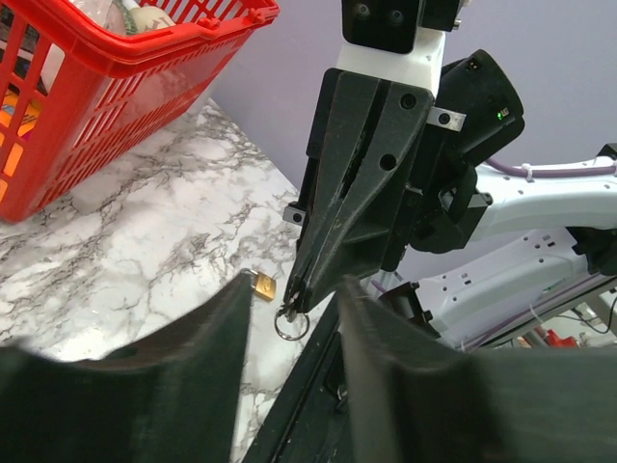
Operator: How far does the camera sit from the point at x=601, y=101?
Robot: about 60.0 cm
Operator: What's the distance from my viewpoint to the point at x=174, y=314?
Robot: about 42.1 cm
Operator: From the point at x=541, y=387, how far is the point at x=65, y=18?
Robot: about 27.0 cm
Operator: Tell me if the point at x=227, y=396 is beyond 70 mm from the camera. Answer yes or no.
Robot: yes
